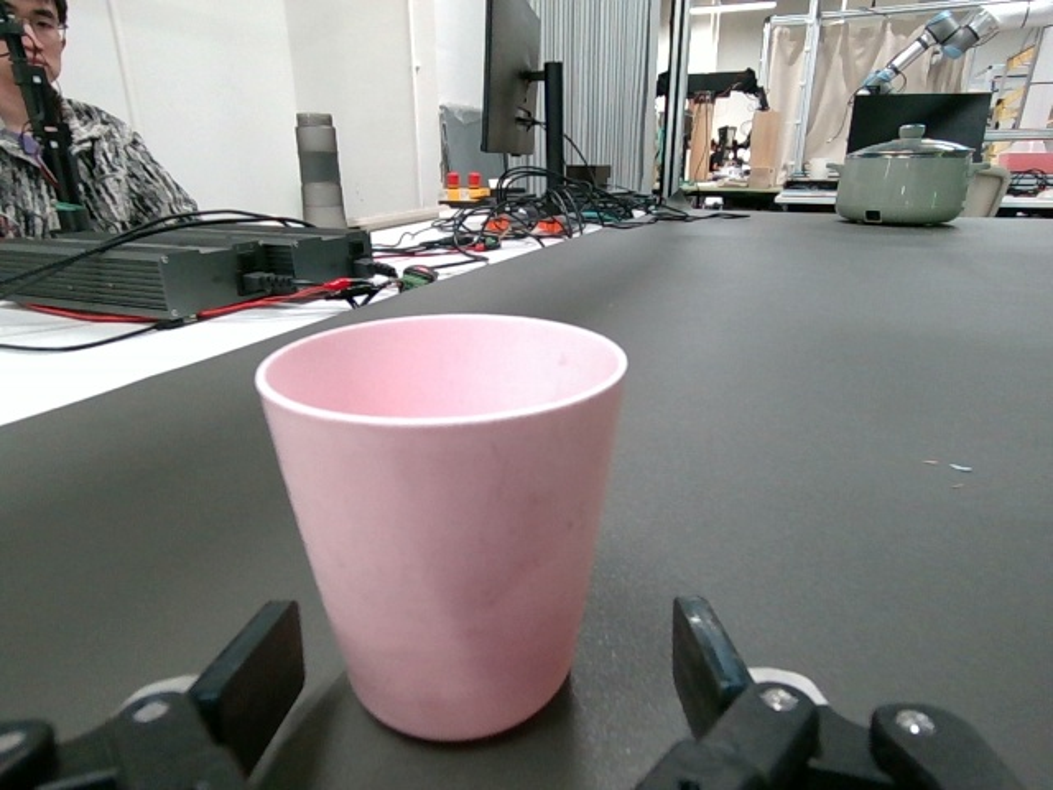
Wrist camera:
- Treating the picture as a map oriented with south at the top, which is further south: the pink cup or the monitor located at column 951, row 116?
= the monitor
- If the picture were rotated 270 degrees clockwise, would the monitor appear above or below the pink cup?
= above
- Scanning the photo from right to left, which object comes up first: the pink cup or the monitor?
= the monitor
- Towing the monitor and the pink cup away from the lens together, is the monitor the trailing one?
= no
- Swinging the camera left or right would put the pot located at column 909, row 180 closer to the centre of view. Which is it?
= right
